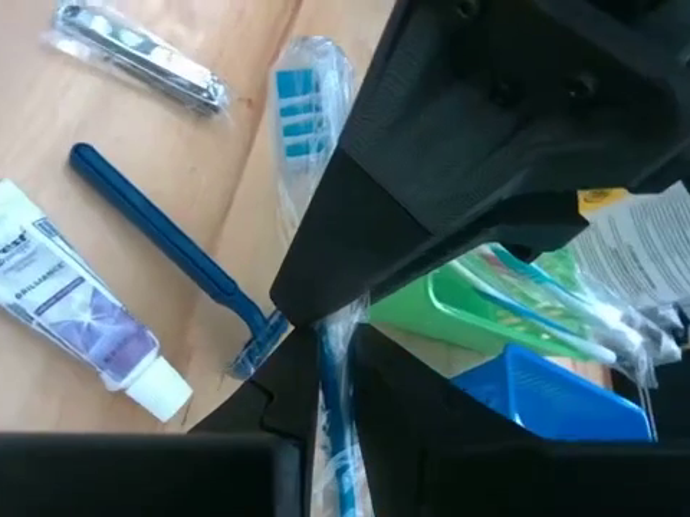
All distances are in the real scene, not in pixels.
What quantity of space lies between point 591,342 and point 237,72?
247mm

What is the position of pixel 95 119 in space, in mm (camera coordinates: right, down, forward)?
(-106, -59, 188)

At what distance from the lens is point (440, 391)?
7.3cm

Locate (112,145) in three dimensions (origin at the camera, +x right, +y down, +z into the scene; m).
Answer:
(-0.099, -0.048, 0.189)

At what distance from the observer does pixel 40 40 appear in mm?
182

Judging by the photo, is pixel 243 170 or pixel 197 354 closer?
pixel 197 354

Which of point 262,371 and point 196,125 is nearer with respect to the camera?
point 262,371

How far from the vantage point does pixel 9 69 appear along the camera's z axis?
17.0 centimetres

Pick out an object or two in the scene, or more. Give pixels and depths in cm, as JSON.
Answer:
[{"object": "crinkled silvery packet", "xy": [137, 58], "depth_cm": 20.8}, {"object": "small white toothpaste tube", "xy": [43, 309], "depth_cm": 14.0}, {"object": "thin blue plastic razor", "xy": [183, 262], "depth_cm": 18.0}]

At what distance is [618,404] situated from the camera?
0.972 feet

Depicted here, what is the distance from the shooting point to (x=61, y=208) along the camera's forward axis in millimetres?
167

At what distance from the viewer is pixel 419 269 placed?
11.3cm

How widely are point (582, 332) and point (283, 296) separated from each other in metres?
0.22

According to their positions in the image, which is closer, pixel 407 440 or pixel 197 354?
pixel 407 440

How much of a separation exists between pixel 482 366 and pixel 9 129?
23.3 centimetres

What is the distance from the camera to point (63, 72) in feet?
0.61

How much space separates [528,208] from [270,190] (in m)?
0.15

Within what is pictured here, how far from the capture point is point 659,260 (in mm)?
360
